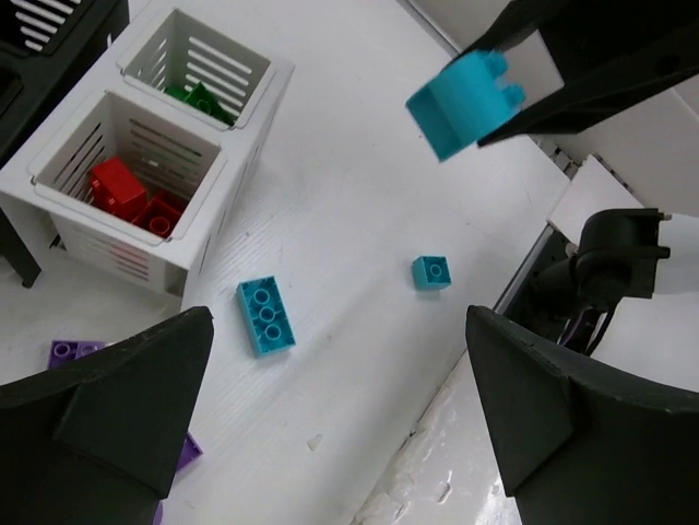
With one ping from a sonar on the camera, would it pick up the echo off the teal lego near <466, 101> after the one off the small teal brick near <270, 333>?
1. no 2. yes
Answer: 1.
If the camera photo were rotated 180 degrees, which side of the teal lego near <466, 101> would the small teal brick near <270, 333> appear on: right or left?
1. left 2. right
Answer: 2.
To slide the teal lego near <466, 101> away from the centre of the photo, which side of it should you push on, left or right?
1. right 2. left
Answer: 2.
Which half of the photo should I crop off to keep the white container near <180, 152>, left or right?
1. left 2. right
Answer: 2.
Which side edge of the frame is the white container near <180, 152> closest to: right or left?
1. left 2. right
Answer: 1.
